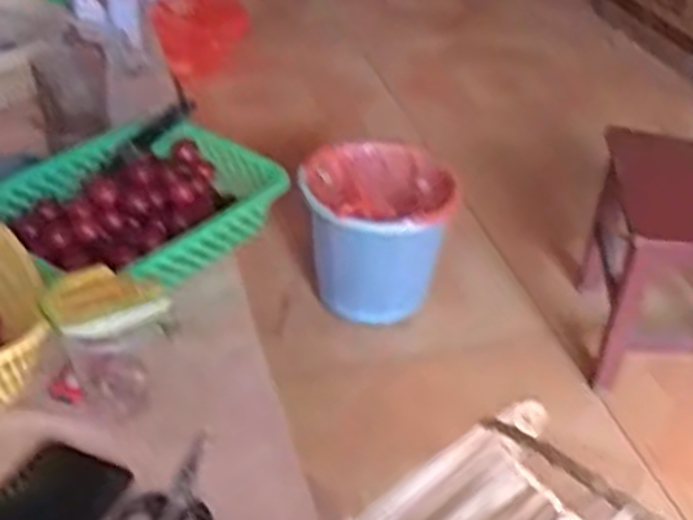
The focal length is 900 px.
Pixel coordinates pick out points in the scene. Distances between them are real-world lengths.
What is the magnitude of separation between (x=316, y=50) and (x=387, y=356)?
0.957m

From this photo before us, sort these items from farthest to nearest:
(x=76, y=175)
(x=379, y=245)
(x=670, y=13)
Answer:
1. (x=670, y=13)
2. (x=379, y=245)
3. (x=76, y=175)

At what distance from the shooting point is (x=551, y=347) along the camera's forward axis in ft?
4.715

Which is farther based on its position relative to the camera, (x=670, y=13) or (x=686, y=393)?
(x=670, y=13)

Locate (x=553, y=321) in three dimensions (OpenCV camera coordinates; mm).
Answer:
(361, 107, 1544)

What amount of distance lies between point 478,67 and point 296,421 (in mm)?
1126

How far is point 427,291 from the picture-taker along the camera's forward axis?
4.818 ft

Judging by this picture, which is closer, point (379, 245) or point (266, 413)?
point (266, 413)

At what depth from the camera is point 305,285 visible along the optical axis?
149.9 cm

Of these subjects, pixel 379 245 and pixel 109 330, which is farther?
pixel 379 245

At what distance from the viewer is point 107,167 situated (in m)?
0.880

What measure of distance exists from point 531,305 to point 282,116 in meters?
0.757

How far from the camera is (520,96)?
2004 mm

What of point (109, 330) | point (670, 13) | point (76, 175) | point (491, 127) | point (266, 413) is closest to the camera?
point (109, 330)

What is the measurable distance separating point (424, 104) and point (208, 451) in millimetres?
1464

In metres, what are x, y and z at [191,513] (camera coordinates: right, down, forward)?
(-0.104, 0.170, 0.612)

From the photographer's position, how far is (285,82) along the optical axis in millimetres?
1998

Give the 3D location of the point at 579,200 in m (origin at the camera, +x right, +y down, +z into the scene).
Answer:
(0.509, -0.130, 1.929)

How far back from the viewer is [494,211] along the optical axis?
1996 mm

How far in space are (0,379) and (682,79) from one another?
6.251 feet

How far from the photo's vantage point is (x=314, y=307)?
1446 mm

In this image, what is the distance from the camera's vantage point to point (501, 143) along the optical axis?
1964mm

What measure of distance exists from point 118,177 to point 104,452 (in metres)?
0.295
